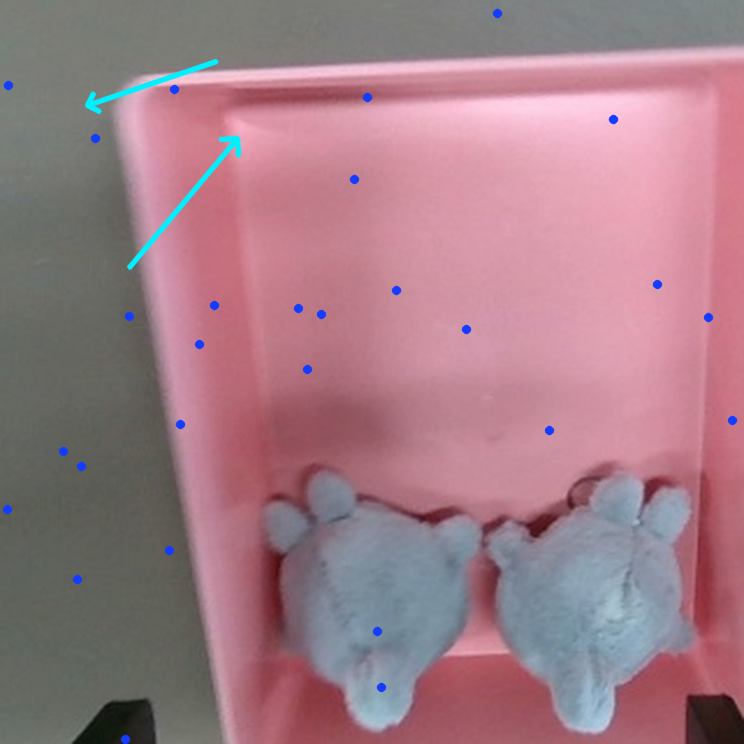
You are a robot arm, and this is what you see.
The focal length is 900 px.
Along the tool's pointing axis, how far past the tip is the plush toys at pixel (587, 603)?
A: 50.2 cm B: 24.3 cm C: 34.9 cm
B: 24.3 cm
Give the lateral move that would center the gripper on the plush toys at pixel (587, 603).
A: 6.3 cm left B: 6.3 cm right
B: 6.3 cm right
